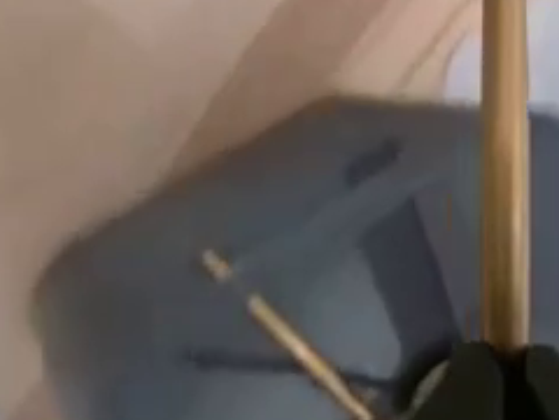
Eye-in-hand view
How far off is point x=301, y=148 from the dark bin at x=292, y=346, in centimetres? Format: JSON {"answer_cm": 7.0}
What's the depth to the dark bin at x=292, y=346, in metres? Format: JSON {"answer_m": 0.257}
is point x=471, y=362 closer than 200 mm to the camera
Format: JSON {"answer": true}
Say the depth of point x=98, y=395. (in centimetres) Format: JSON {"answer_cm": 23.0}
